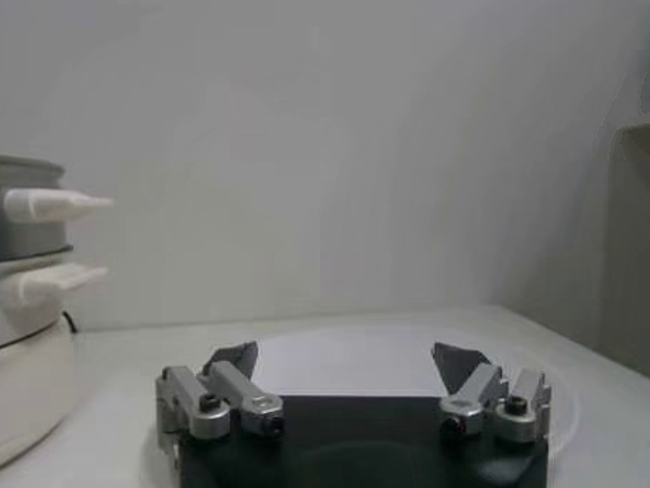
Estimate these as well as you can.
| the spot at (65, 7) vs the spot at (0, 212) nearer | the spot at (0, 212) |
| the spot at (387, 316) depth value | 712 mm |
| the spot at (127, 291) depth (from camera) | 683 mm |
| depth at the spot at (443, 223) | 733 mm |
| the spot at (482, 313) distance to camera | 697 mm |
